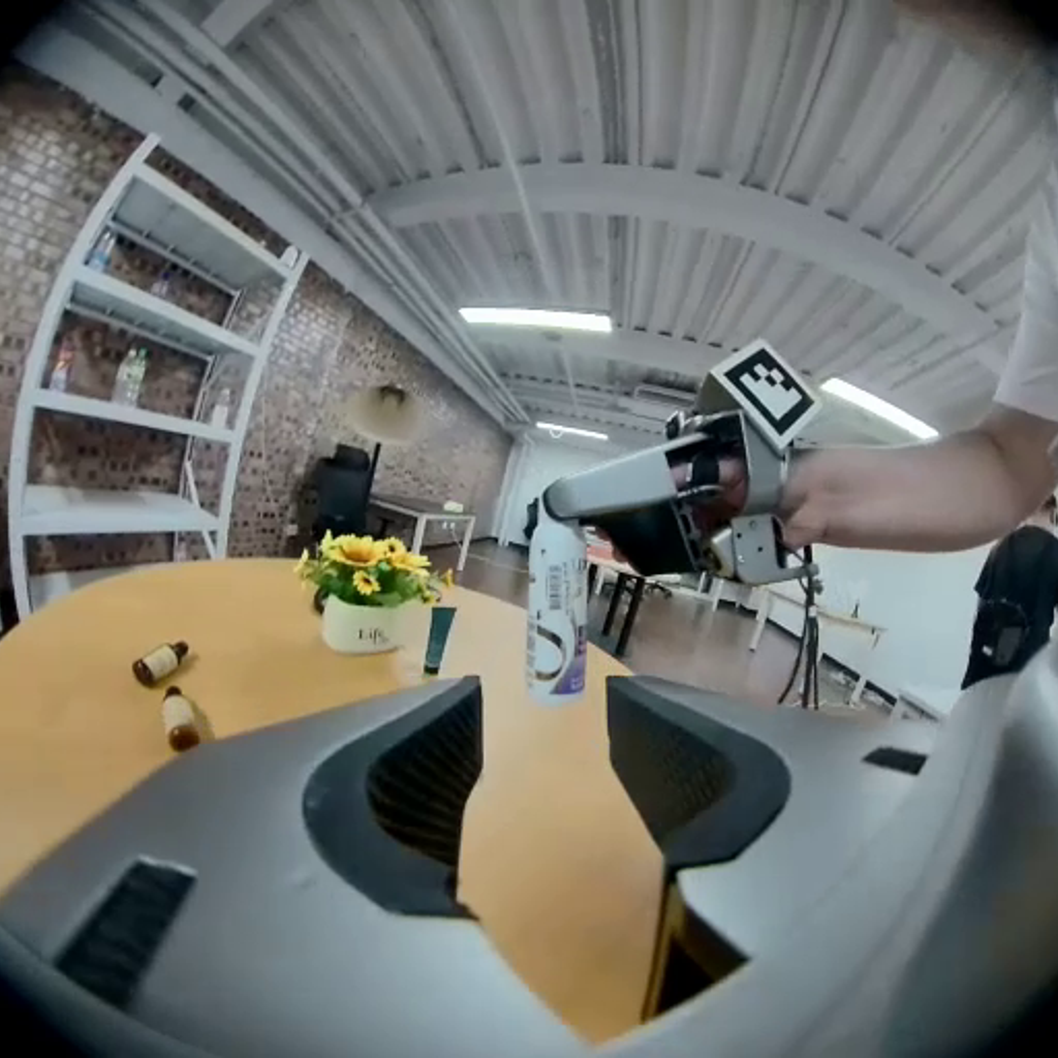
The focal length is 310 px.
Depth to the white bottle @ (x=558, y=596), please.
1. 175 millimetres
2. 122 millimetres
1.
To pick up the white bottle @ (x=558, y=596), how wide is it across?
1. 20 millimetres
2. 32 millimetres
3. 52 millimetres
2.
